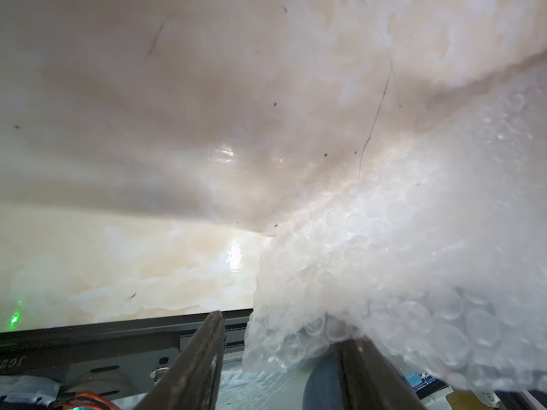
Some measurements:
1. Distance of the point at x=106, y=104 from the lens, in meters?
0.075 m
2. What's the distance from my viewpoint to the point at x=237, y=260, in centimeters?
14.2 cm
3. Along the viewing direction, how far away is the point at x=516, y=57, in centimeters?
11.0 cm
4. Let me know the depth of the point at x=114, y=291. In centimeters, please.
12.7 cm
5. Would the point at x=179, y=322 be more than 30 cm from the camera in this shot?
no
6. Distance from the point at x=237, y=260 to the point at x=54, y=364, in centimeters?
12.5 cm
